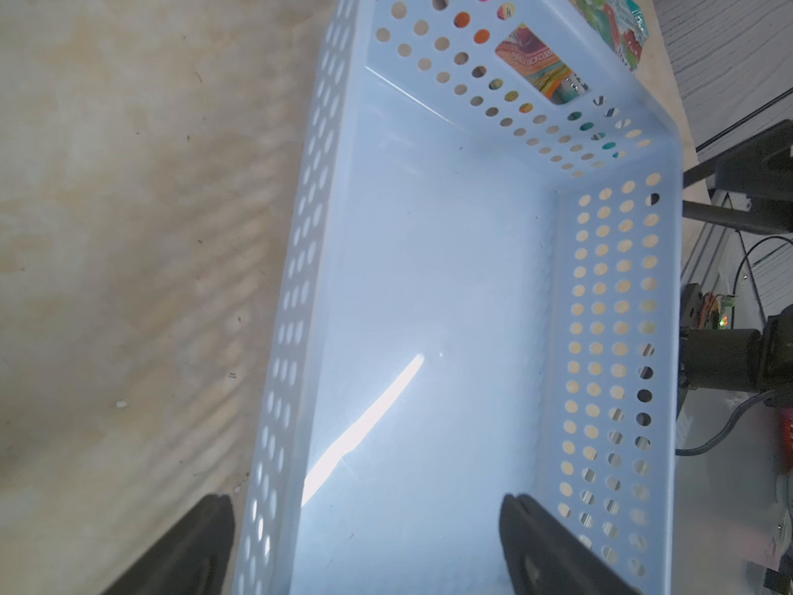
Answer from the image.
In the direction the gripper is pointing, how far off is the basket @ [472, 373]?
0.12 metres.
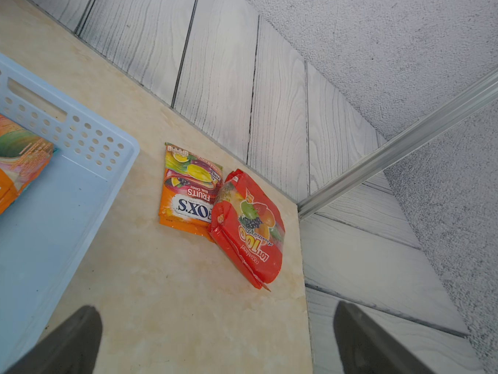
In the direction the gripper is pointing, how far off is the orange candy bag @ [193, 175]?
0.32 metres.
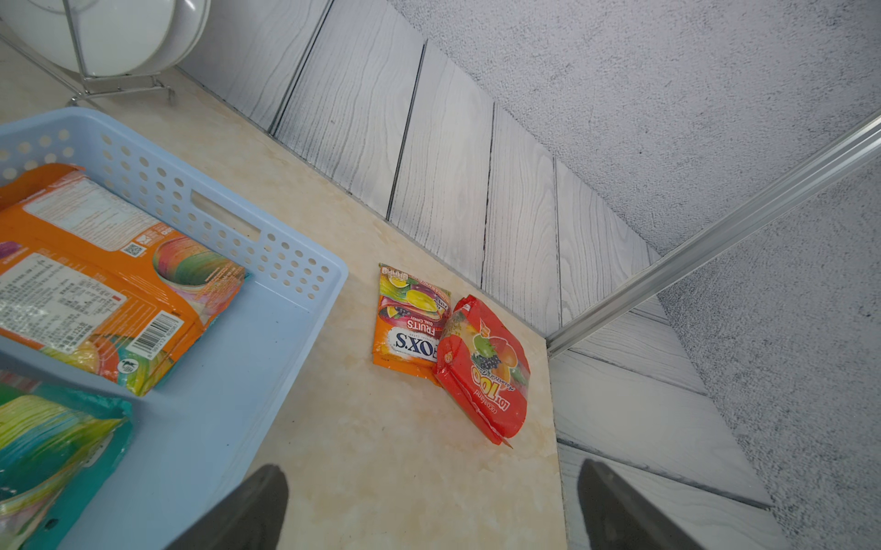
In the direction the gripper is pointing, how far off is the orange candy bag @ [414, 304]?
0.32 metres.
